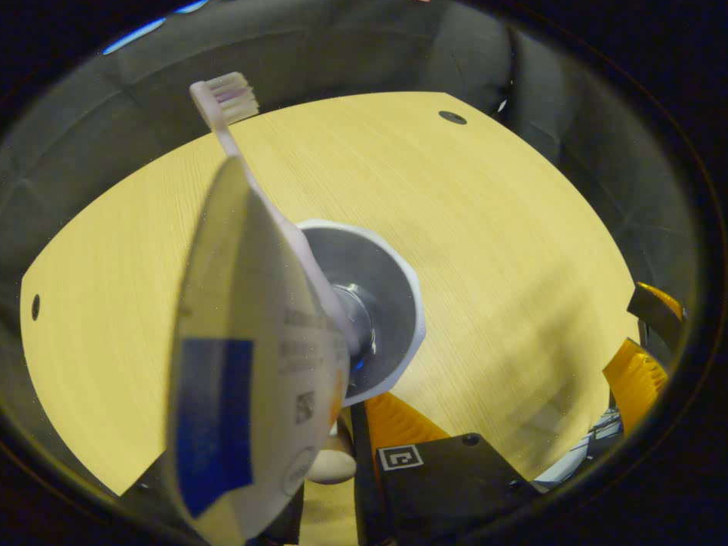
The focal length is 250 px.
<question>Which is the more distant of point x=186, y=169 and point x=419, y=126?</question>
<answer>point x=419, y=126</answer>
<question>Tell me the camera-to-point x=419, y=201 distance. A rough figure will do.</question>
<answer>approximately 9 inches</answer>
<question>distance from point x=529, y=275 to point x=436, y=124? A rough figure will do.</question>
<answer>approximately 11 inches</answer>
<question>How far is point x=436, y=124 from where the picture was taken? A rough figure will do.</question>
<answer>approximately 12 inches</answer>
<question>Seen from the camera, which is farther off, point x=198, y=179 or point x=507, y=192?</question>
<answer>point x=507, y=192</answer>
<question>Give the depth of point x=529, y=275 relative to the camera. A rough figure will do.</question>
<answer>approximately 9 inches</answer>
